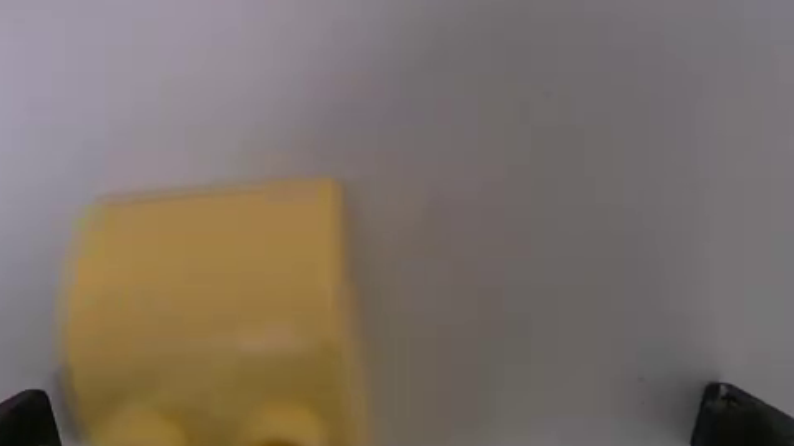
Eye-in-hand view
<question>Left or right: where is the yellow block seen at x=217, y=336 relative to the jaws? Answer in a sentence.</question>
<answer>To line up with the yellow block seen at x=217, y=336, the gripper must shift left.</answer>
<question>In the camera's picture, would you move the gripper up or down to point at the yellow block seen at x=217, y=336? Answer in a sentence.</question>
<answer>To aim directly at the yellow block seen at x=217, y=336, the end effector must shift, in its own camera frame, up.</answer>
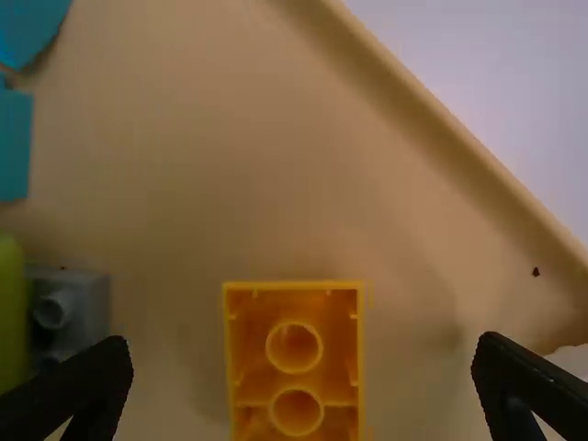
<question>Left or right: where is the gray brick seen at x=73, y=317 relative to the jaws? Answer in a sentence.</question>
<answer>To line up with the gray brick seen at x=73, y=317, the gripper must shift left.</answer>
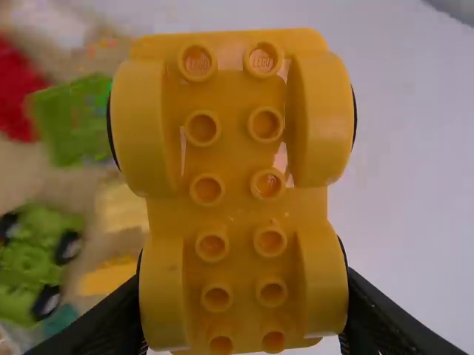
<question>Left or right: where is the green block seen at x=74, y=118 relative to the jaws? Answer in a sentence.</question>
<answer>To line up with the green block seen at x=74, y=118, the gripper must shift left.</answer>
